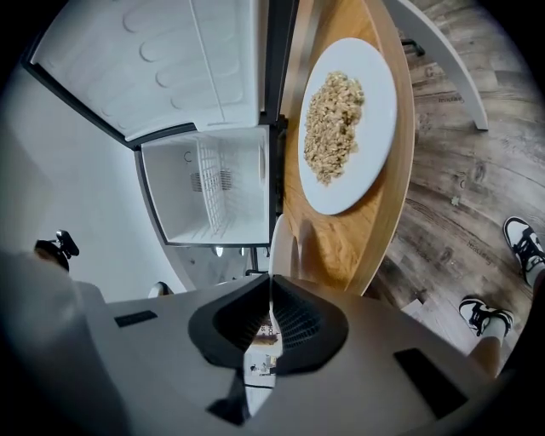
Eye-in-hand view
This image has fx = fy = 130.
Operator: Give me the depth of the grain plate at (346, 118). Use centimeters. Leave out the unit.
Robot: 7
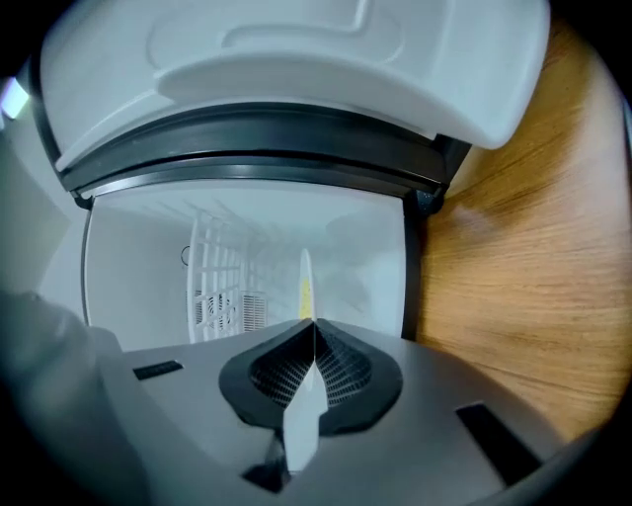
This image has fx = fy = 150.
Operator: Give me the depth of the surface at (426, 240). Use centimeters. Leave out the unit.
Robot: 16
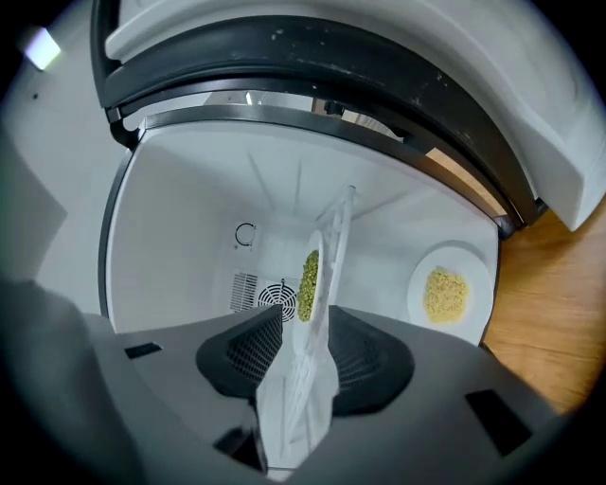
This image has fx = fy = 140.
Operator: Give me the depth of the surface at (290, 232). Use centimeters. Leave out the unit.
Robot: 28
